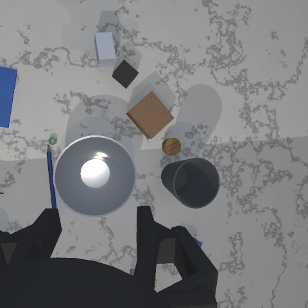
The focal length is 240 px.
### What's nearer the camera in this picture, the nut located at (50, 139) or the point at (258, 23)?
nut located at (50, 139)

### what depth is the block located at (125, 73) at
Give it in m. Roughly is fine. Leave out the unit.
0.44

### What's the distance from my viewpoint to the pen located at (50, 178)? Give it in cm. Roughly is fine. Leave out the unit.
43

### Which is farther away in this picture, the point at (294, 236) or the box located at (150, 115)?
point at (294, 236)

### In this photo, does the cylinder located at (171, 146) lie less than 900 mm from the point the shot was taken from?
yes

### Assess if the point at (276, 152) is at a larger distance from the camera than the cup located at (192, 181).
yes

